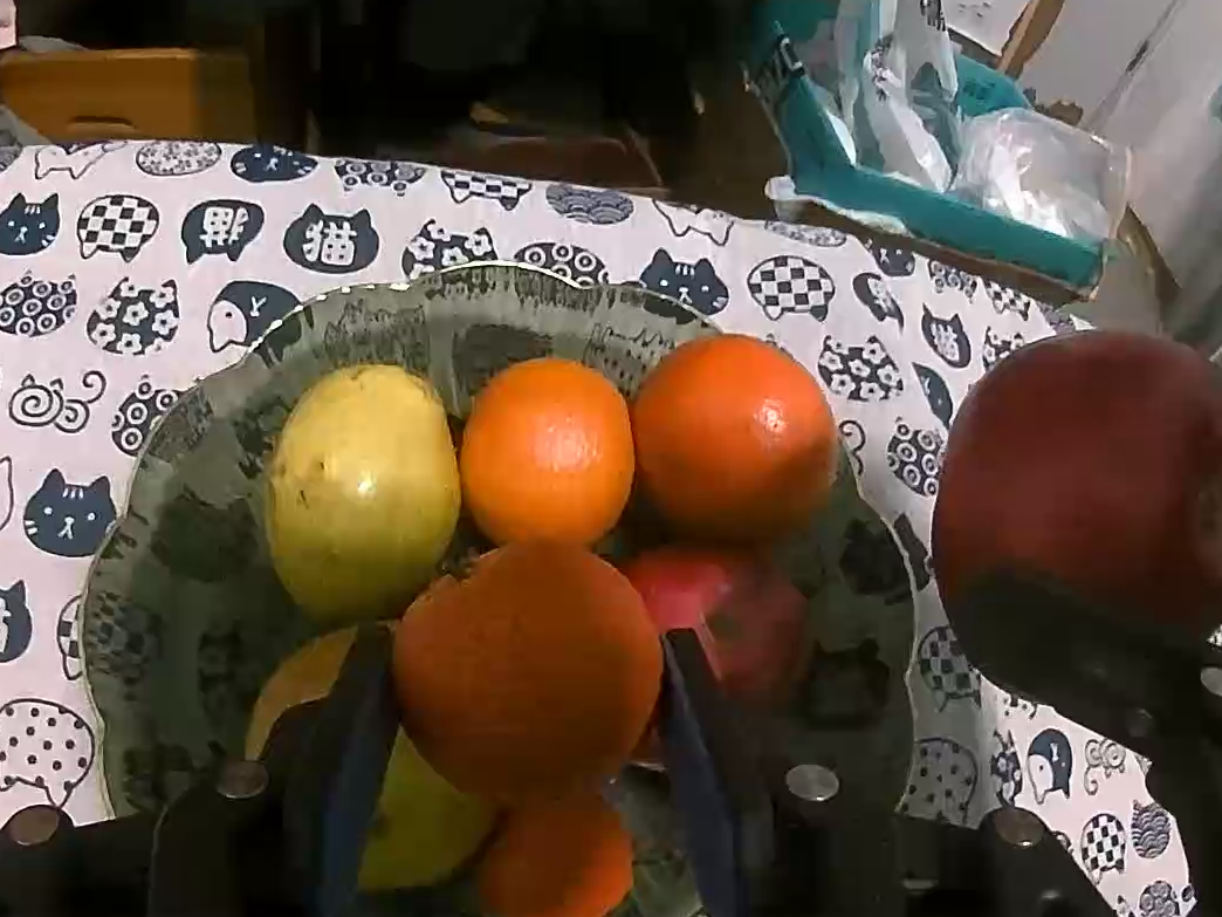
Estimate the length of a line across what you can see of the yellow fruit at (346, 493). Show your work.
Physical size ≈ 5.5 cm
Opposite edges: (266, 493), (459, 493)
Size in the image = 459 - 266 = 193 px
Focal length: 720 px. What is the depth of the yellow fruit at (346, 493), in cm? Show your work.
Depth = focal length · physical size / size in the image = 720 · 5.5 / 193 = 20.5 cm
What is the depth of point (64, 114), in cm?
60.6
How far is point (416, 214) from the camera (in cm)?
29.3
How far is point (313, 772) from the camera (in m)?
0.08
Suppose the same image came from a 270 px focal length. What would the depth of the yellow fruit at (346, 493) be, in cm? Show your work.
Depth = focal length · physical size / size in the image = 270 · 5.5 / 193 = 7.7 cm
